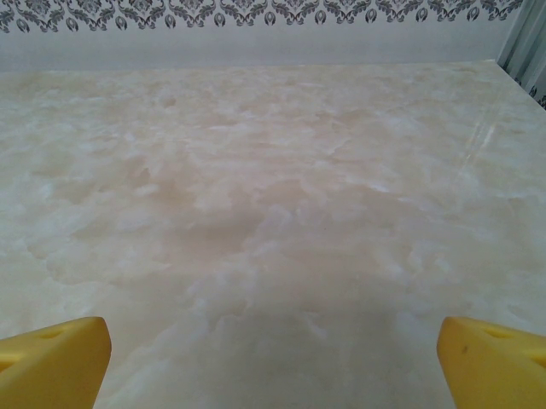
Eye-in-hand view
Depth of the surface at (257, 220) from the viewer? Answer in a sentence.
Answer: The estimated depth of the surface at (257, 220) from the camera is 23.4 centimetres.
Give me the depth of the surface at (501, 81). Answer in a sentence.
Answer: The camera sees the surface at (501, 81) at a depth of 36.9 centimetres.
Which is the more distant of the surface at (247, 123) and the surface at (67, 391)? Answer in a sentence.
Answer: Checking the surface at (247, 123) against the surface at (67, 391), the farther from the camera turns out to be the surface at (247, 123).
What is the direct line distance between the surface at (329, 312) and the surface at (247, 123)? Reply in plain English.
Answer: Straight-line distance, the surface at (329, 312) to the surface at (247, 123): 19.8 centimetres.
